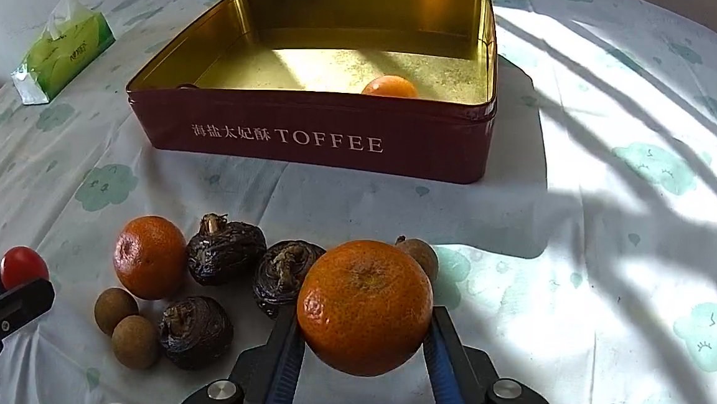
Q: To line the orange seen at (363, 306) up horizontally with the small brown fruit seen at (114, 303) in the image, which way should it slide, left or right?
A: left
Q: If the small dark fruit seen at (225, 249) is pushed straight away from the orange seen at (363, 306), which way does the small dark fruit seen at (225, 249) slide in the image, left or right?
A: left
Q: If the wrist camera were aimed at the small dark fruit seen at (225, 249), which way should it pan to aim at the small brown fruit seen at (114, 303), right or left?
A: left
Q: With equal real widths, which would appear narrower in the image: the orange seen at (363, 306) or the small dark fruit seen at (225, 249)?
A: the small dark fruit
